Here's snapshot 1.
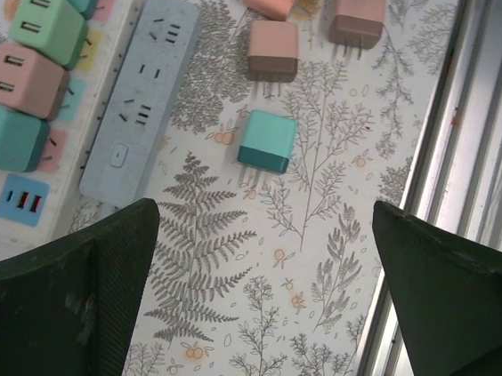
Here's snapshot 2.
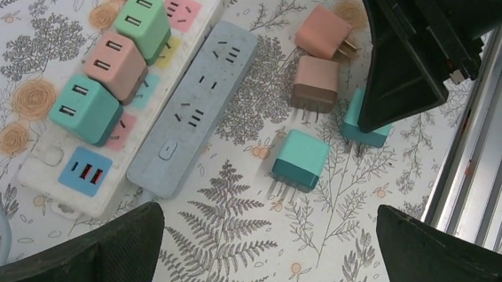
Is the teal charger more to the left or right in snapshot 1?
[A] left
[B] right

A

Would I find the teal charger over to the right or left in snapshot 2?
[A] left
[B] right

B

